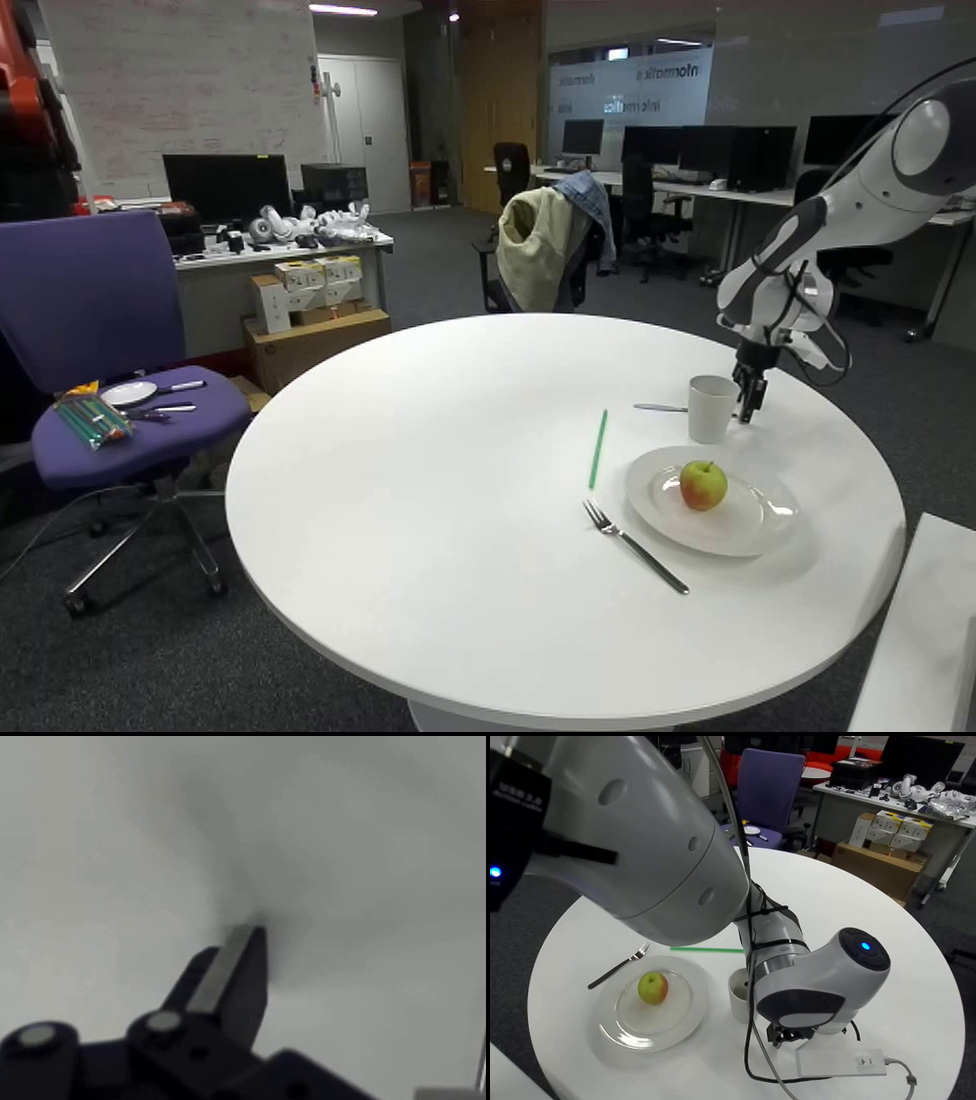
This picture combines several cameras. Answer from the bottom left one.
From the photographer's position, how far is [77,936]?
15.3cm

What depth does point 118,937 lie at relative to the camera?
0.15m

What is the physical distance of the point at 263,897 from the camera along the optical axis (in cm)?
14.6

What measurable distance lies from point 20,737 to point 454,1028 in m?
0.12

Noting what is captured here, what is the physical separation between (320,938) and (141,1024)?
51 mm

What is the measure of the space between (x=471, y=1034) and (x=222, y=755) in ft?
0.30

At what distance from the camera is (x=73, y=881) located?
0.15 m

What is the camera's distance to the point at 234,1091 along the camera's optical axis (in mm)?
92

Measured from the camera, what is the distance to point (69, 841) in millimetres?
142

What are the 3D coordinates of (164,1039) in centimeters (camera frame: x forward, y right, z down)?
(11.2, -1.2, 1.9)

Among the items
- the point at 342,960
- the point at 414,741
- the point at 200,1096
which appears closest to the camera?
the point at 200,1096

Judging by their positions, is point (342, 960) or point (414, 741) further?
point (342, 960)

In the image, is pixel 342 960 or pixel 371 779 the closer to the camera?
pixel 371 779

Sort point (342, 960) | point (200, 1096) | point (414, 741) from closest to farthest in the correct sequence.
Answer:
point (200, 1096) → point (414, 741) → point (342, 960)

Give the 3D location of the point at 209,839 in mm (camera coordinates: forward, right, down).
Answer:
(140, -7, -16)

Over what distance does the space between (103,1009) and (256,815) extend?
6.1 centimetres

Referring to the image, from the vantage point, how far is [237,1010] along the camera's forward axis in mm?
129

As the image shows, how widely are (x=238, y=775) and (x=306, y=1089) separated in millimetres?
67

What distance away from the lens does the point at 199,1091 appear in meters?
0.10

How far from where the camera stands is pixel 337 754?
13.0cm

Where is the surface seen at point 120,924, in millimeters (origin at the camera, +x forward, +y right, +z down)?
(151, -27, 1)

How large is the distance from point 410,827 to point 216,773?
1.64 inches

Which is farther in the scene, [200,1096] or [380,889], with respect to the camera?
[380,889]
